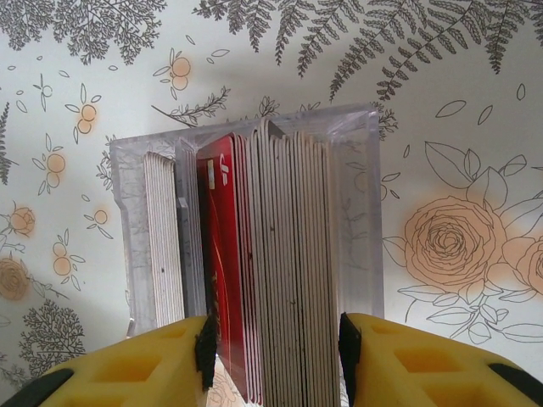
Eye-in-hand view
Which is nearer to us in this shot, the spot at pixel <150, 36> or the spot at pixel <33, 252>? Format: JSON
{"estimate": "spot at pixel <150, 36>"}

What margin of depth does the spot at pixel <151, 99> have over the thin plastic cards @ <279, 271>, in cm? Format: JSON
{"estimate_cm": 8.1}

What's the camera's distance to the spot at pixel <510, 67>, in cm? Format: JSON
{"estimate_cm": 13.3}

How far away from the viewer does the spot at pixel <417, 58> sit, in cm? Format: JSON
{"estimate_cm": 14.1}

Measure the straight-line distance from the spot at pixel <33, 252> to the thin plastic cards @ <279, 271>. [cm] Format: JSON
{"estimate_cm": 18.5}

